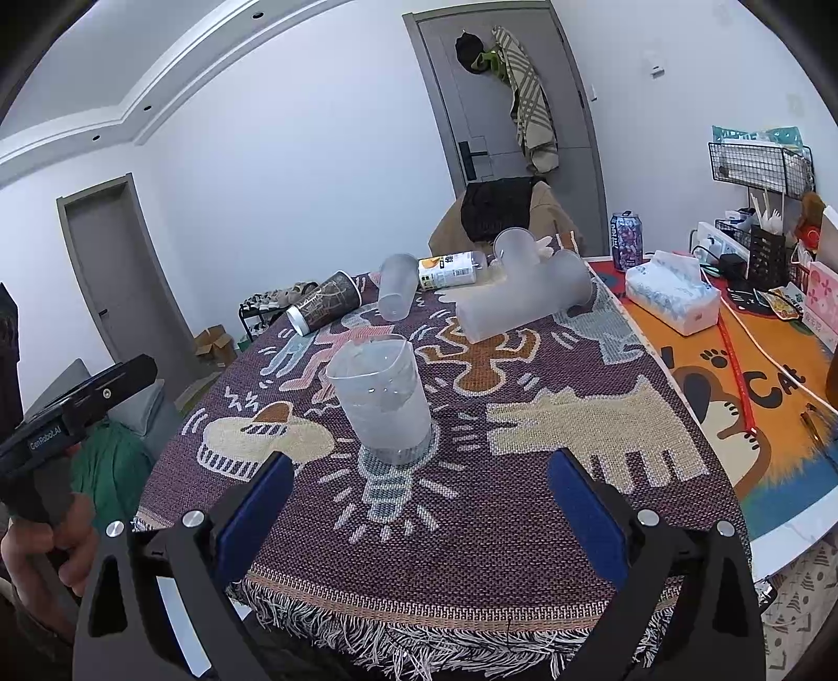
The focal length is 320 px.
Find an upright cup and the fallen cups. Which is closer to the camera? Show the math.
Upright cup: pixel (381, 397), depth ≈ 23.6 cm
Fallen cups: pixel (524, 301), depth ≈ 40.1 cm
Depths: 23.6 < 40.1
Closer to the camera: upright cup
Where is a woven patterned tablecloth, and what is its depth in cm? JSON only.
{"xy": [472, 514], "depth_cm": 22.2}
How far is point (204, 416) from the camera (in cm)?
41.2
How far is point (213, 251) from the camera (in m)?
2.04
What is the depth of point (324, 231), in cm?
190.3
